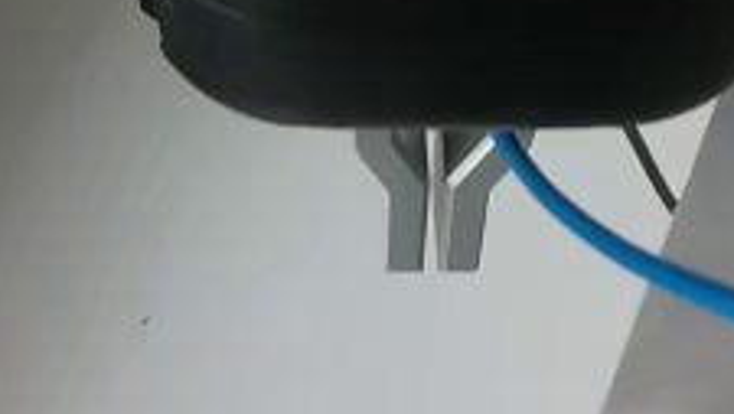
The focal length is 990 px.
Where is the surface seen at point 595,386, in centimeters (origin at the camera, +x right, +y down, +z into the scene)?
(22.7, 17.9, 98.8)

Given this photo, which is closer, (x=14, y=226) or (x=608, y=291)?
(x=608, y=291)

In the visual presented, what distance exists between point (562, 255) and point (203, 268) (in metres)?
0.491

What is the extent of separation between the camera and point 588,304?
1.032m

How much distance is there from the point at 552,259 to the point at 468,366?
149 mm

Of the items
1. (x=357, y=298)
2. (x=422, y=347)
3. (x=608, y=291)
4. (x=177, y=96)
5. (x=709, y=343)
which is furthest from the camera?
(x=177, y=96)

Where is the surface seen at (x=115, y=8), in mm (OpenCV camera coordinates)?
(-442, -350, 1744)

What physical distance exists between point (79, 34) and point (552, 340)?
109.8cm

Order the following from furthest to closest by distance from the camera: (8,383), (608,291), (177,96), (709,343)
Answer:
(177,96) > (8,383) > (608,291) > (709,343)

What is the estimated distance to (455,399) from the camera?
1048 millimetres

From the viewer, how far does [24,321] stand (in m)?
1.427

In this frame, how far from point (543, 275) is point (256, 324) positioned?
1.202 ft

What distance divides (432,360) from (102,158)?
0.706 m

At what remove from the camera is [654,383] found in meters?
0.252

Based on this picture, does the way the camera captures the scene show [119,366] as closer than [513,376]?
No

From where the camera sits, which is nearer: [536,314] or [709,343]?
[709,343]

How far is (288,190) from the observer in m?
1.314

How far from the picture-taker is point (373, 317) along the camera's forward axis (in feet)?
3.764

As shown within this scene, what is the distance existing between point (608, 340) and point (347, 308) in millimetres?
315

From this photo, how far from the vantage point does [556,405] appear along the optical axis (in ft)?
3.266

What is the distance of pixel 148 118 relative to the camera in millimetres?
1537

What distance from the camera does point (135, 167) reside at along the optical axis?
1.488 m

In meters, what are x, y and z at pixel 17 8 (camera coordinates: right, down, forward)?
(-0.668, -0.381, 1.897)
